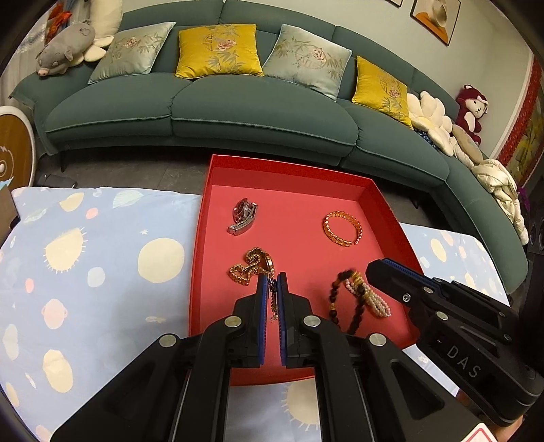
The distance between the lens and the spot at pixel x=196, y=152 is 977 mm.
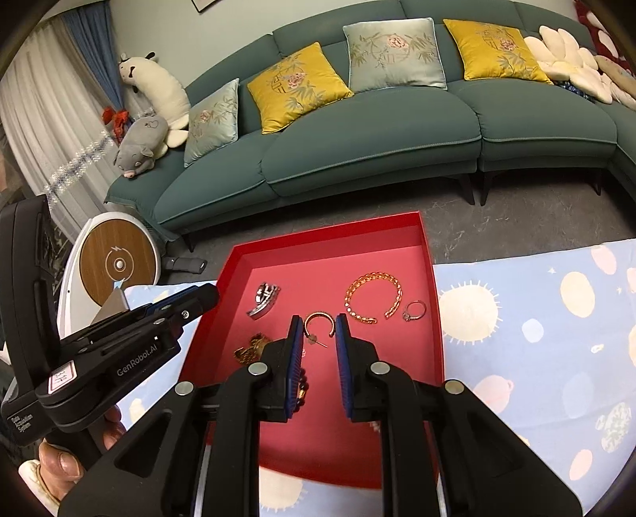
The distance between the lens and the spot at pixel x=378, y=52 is 710 mm.
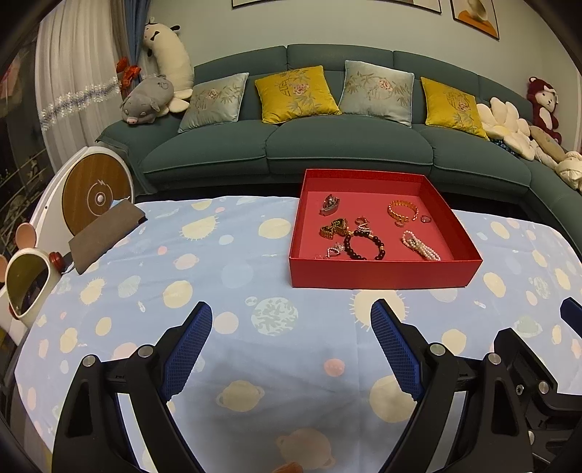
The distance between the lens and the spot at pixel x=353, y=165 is 832 mm.
